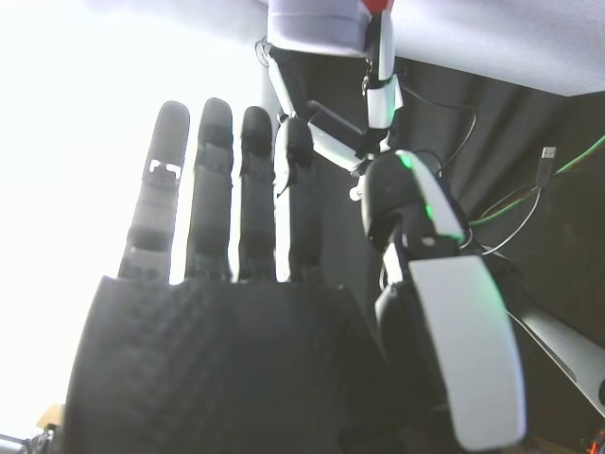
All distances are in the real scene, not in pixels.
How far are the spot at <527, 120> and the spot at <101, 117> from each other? About 0.979 m, straight-line.
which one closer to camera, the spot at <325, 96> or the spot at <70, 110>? The spot at <70, 110> is in front.
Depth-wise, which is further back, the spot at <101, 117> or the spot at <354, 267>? The spot at <354, 267>, by depth.
